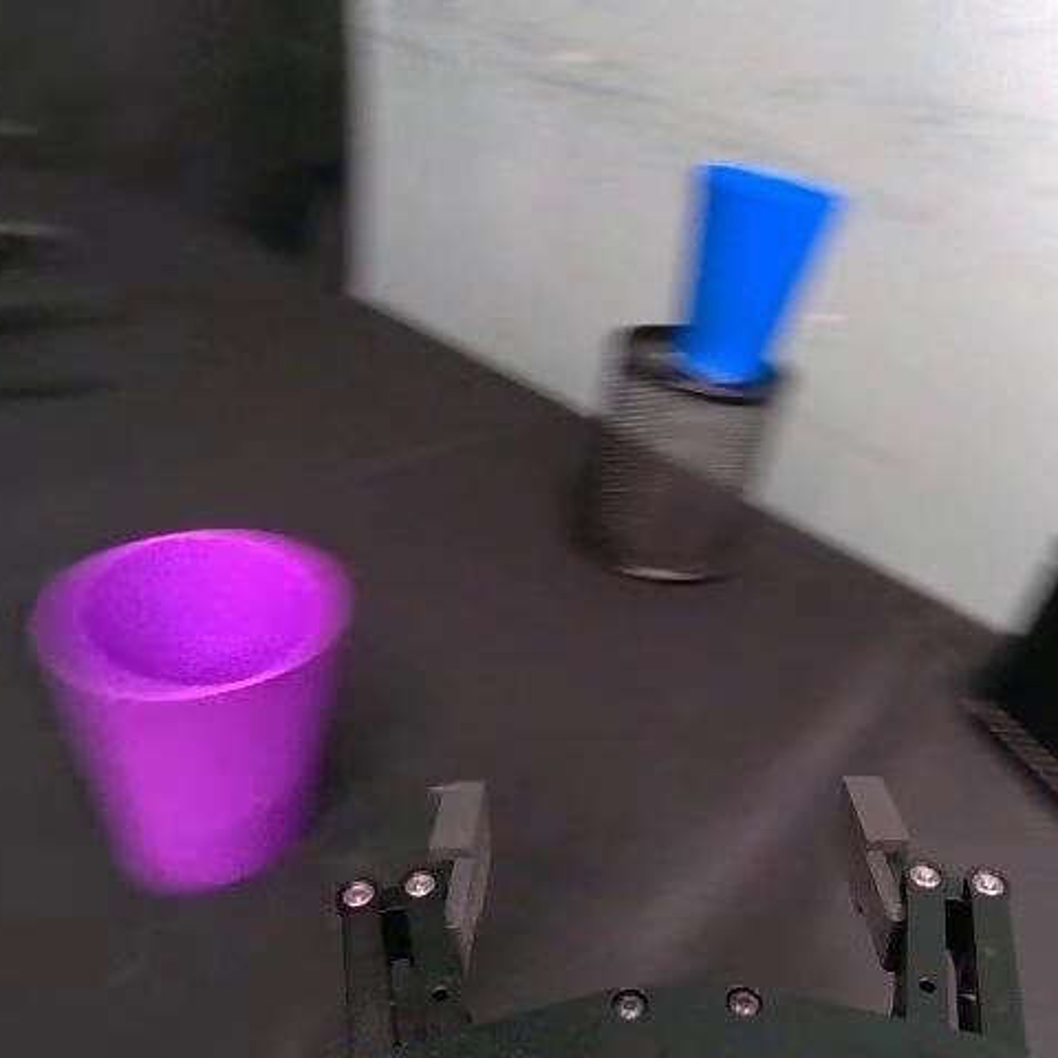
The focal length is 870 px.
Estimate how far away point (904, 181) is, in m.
0.641
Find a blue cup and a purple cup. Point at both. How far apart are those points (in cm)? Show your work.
Blue cup: pixel (757, 267), depth: about 36.1 cm
Purple cup: pixel (195, 697), depth: about 17.5 cm
Offset across the image: about 20.6 cm
Depth offset = 36.1 - 17.5 = 18.6 cm
Straight-line distance = sqrt(offset across the image^2 + depth offset^2) = sqrt(20.6^2 + 18.6^2) = 27.8 cm
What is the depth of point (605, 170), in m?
0.813
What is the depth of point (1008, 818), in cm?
31.8
